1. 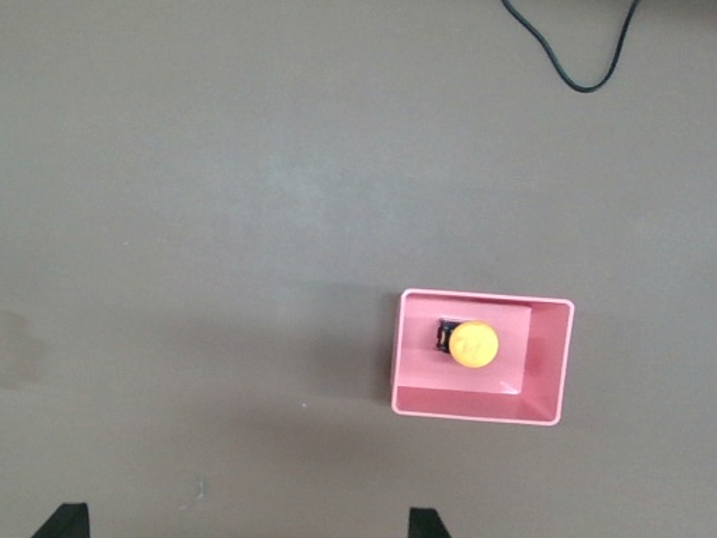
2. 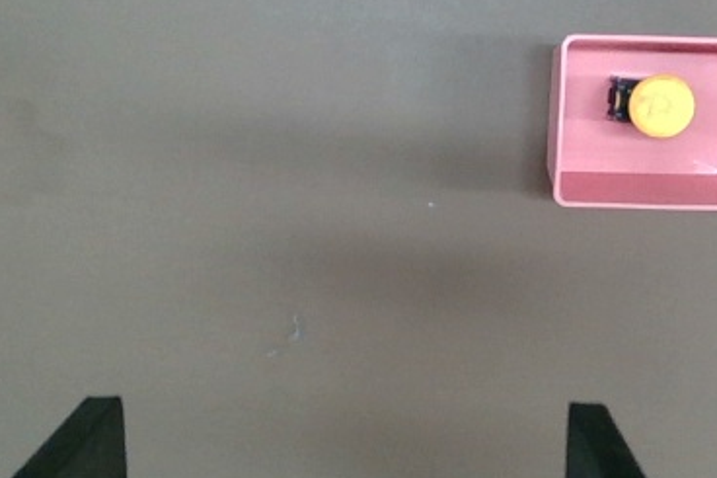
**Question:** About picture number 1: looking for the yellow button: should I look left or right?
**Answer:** right

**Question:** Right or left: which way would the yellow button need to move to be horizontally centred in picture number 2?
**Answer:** left

